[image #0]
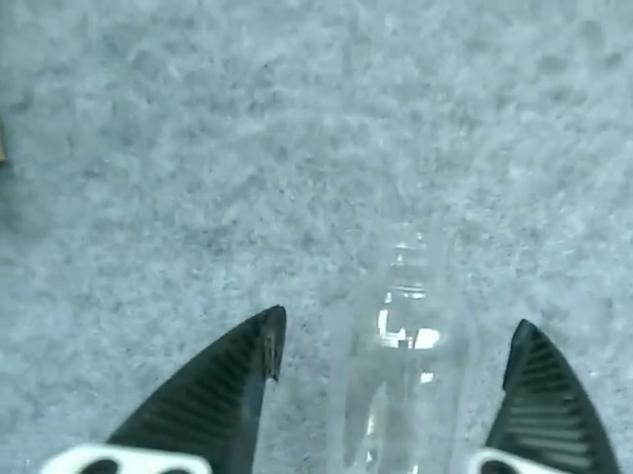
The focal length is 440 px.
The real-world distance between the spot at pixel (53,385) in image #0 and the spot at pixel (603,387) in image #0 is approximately 19 centimeters.
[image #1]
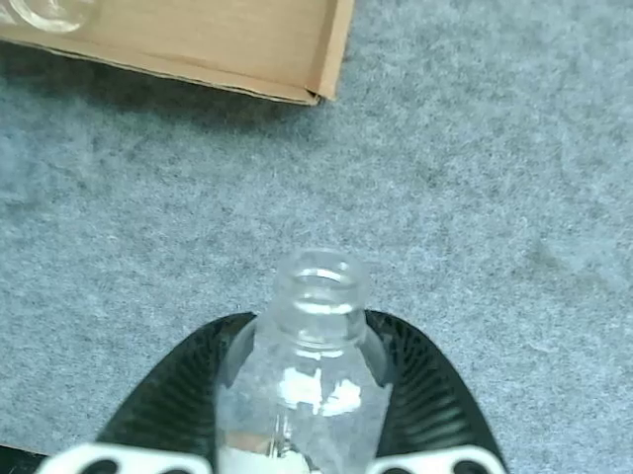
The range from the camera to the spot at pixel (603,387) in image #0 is 16 centimeters.
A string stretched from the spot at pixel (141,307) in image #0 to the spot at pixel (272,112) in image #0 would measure 8 centimeters.
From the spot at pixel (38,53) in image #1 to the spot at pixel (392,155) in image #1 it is 16 centimeters.
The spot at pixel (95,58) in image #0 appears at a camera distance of 12 centimeters.
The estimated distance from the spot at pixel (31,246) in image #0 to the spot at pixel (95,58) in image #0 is 6 centimeters.
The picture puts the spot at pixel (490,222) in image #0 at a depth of 14 centimeters.
